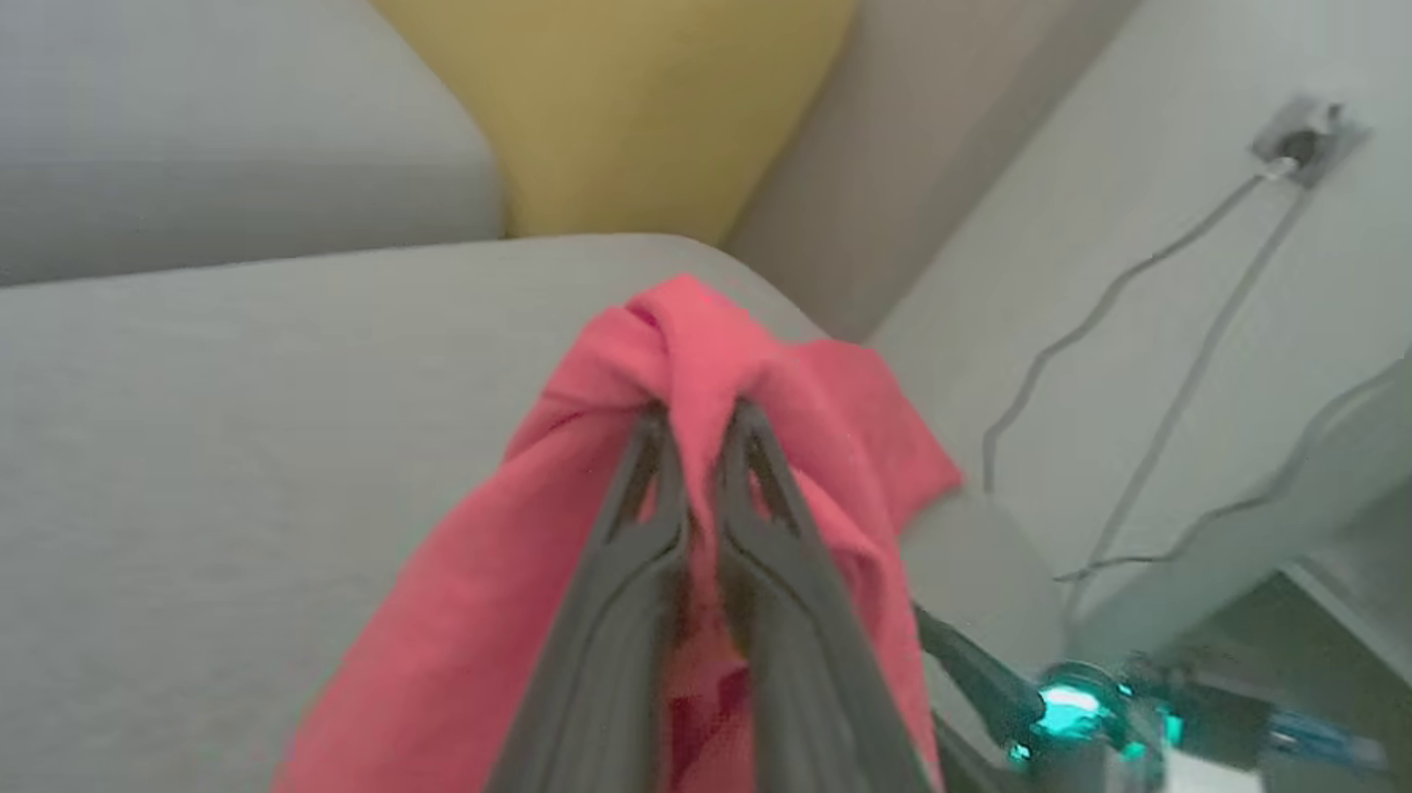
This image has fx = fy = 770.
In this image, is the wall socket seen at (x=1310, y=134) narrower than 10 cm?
yes
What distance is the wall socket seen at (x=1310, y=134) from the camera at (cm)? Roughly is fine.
79
